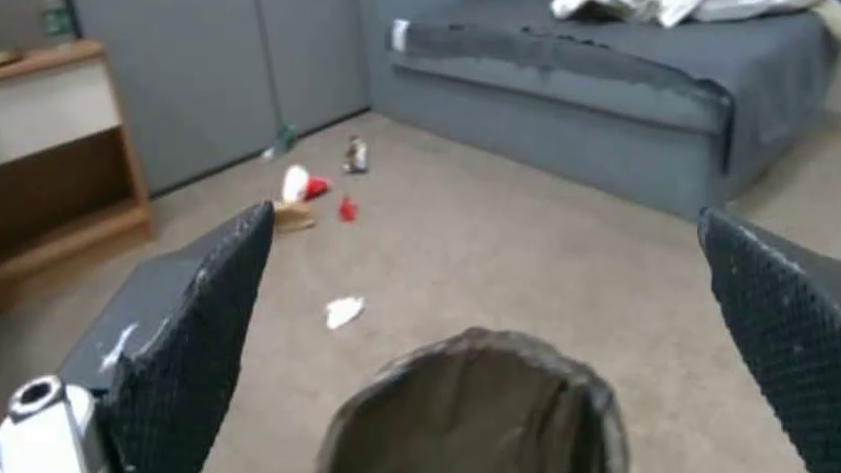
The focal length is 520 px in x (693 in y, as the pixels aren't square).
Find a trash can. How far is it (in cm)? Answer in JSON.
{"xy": [481, 450], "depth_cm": 53.7}
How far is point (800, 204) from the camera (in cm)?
117.3
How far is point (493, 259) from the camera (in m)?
1.178
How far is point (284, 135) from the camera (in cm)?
191.4
